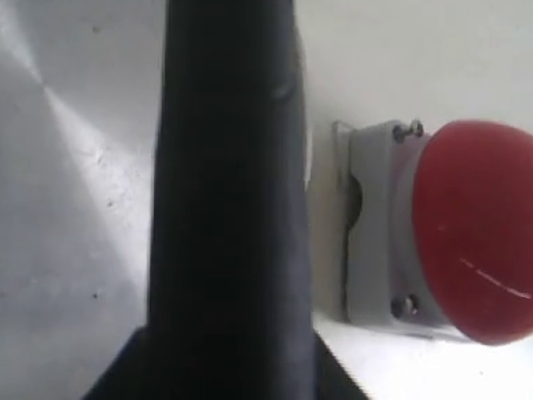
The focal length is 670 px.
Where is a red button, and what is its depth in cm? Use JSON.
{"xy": [502, 216], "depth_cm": 25.0}
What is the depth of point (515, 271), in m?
0.25
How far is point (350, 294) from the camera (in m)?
0.28
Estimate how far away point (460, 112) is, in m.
0.36
